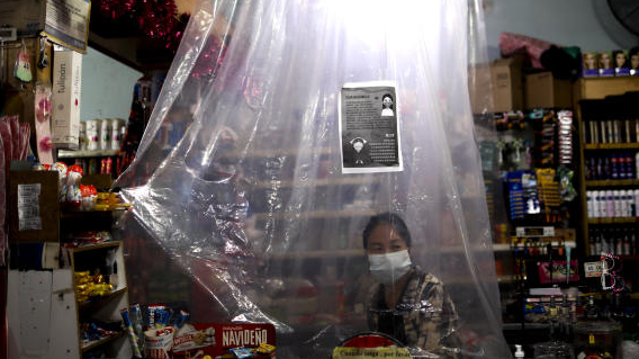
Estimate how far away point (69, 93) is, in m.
2.24
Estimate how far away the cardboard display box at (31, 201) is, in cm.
189.9
